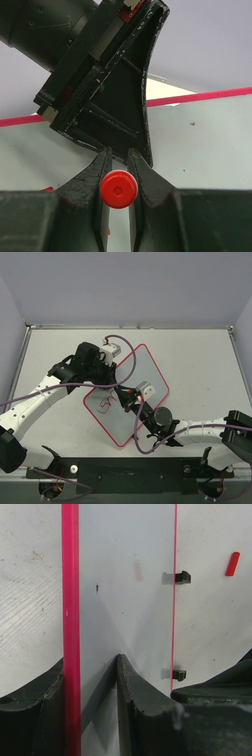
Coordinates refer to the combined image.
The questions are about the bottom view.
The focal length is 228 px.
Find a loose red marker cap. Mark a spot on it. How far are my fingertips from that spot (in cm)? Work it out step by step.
Where the fingertips would meet: pixel (95, 658), depth: about 14.9 cm
Loose red marker cap: pixel (232, 563), depth: about 37.7 cm
Forward = object depth - fingertip depth = 37.7 - 14.9 = 22.8 cm
Right of the fingertips: about 22.0 cm
Down from the fingertips: about -13.3 cm
Total distance = sqrt(forward^2 + right^2 + down^2) = sqrt(22.8^2 + 22.0^2 + (-13.3)^2) = 34.4 cm
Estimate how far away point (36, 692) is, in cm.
8.3
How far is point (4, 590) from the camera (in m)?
0.310
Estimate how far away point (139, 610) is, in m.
0.183
